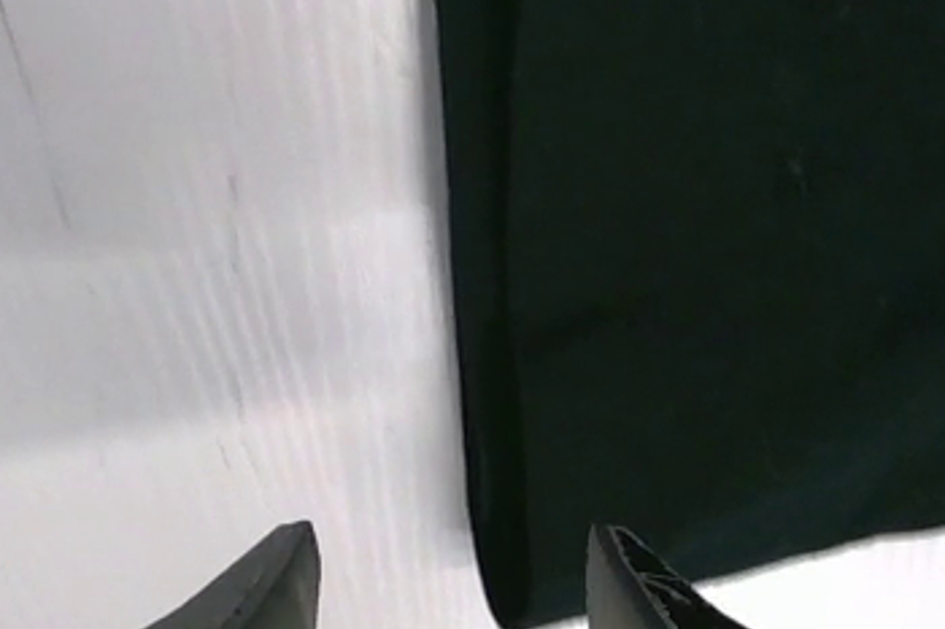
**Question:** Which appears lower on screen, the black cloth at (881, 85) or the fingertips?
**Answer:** the fingertips

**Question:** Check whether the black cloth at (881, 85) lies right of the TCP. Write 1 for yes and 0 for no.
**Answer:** 1

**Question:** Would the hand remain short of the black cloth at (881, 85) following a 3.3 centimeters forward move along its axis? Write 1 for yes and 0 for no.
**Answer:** 1

